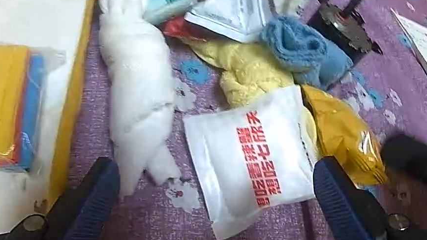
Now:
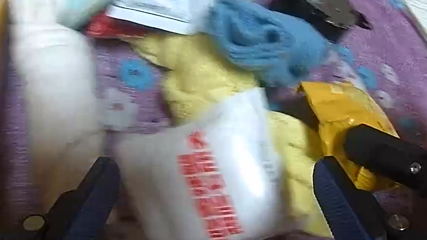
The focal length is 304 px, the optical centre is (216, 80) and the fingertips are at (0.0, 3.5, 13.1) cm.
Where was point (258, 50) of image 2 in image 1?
[303, 54]
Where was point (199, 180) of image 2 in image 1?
[252, 148]
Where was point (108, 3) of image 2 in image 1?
[184, 9]
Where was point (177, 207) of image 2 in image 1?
[230, 170]
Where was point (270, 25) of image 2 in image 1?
[313, 37]
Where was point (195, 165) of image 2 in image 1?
[249, 136]
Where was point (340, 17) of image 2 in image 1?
[359, 43]
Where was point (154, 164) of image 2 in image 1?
[213, 136]
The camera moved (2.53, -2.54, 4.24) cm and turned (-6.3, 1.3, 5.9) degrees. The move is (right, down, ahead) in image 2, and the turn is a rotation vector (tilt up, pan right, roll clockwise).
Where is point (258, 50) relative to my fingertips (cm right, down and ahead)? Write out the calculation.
Match in image 1: (303, 54)
Lens distortion: small
With the camera's turn undone = (303, 54) rotated by (6.3, -1.3, -5.9) degrees = (292, 12)
Shift in y = 12 - 50 = -38 px
Pixels from centre = 12 - 80 = -68 px
Depth = (focal length × move down - pixels from centre × move ahead) / shift = (304 × (-2.54) - (-68) × 4.24) / (-38) = (-772.16 - (-288.32)) / (-38) = -483.84 / (-38) = 12.7 cm
Right of the camera = (x - centre x) × depth / focal length = (258 - 216) × 12.7 / 304 = 1.8 cm
Down from the camera = (y - centre y) × depth / focal length = (50 - 80) × 12.7 / 304 = -1.3 cm
Offset = (right, down, depth) - fingertips = (1.8, -1.3, 12.7) - (0.0, 3.5, 13.1) = (1.8, -4.8, -0.4) cm
Between the fingers? no
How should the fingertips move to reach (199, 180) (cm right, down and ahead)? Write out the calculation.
Match in image 1: (252, 148)
Lens distortion: small
With the camera's turn undone = (252, 148) rotated by (6.3, -1.3, -5.9) degrees = (249, 110)
Shift in y = 110 - 180 = -70 px
Pixels from centre = 110 - 80 = 30 px
Depth = (focal length × move down - pixels from centre × move ahead) / shift = (304 × (-2.54) - 30 × 4.24) / (-70) = (-772.16 - 127.2) / (-70) = -899.36 / (-70) = 12.8 cm
Right of the camera ≈ -0.7 cm
Down from the camera ≈ 4.4 cm
Offset = (right, down, depth) - fingertips = (-0.7, 4.4, 12.8) - (0.0, 3.5, 13.1) = (-0.7, 0.9, -0.3) cm
Between the fingers? yes
